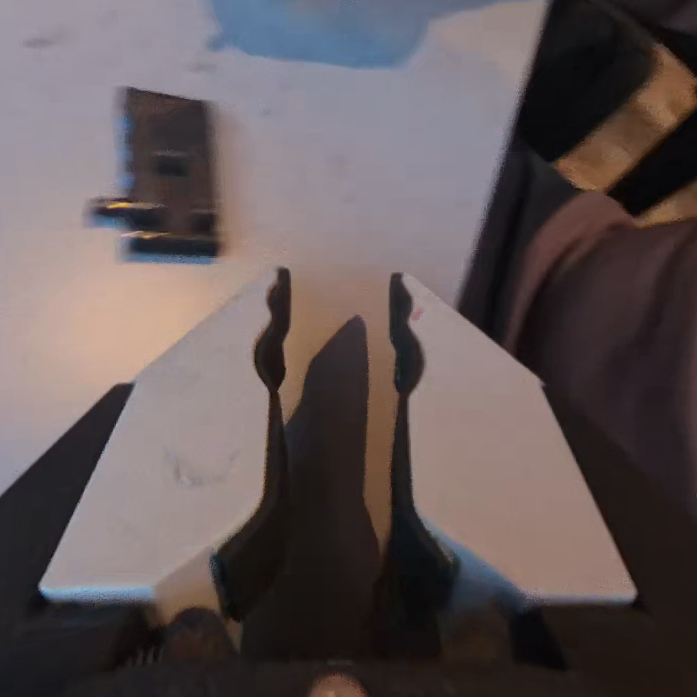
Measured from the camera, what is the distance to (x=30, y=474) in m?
0.078

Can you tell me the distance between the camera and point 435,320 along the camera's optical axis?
0.111 meters

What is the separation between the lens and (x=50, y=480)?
0.077m

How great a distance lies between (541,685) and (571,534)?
22 millimetres

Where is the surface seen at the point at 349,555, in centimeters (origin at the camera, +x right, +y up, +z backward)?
(0.0, -5.5, -15.0)

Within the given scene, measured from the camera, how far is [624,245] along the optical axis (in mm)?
301

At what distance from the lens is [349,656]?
144mm

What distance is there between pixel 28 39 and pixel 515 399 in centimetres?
15.1

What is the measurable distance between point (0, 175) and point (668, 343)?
0.816ft

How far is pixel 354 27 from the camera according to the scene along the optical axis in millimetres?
198

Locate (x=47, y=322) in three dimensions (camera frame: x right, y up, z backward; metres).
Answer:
(-0.071, 0.007, -0.128)

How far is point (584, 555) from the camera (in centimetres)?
6.9

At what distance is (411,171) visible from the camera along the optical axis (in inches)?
7.64

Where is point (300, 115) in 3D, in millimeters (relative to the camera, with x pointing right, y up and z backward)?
(-16, 77, -176)

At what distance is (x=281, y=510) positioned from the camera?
0.077 metres
